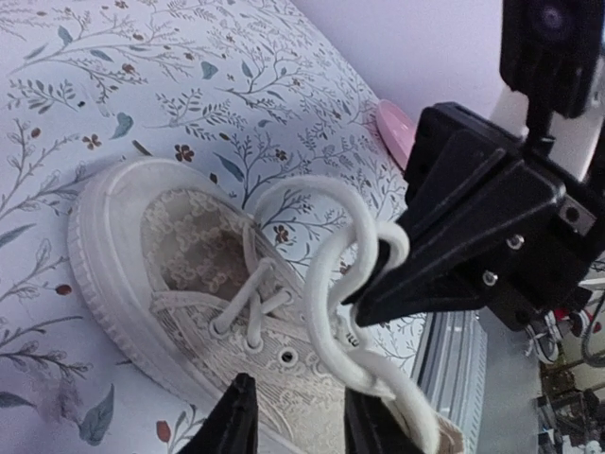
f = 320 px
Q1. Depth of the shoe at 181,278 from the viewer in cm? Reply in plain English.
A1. The z-distance from the camera to the shoe at 181,278 is 14.1 centimeters.

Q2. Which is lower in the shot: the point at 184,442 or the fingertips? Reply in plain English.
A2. In the shot, the point at 184,442 appears lower than the fingertips.

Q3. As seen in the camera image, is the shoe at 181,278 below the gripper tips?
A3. No.

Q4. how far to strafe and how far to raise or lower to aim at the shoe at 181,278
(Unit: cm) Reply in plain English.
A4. The lateral and vertical move bringing the gripper in line with the shoe at 181,278 is 5.5 centimeters left and 0.3 centimeters up.

